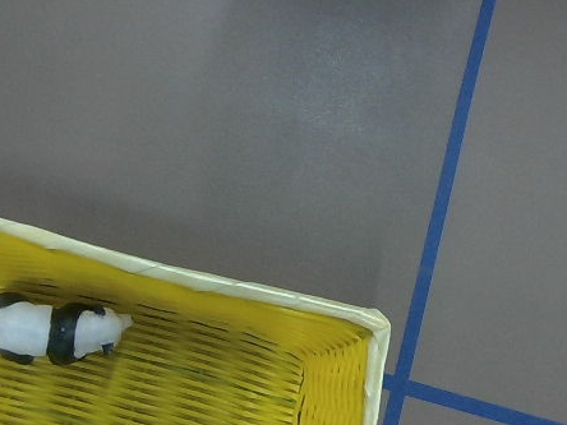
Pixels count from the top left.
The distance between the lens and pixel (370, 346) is 0.321 m.
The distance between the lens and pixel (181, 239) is 0.401 m.
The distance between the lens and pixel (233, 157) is 0.415 m.
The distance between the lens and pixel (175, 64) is 0.426 m.
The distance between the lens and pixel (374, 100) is 0.429 m.
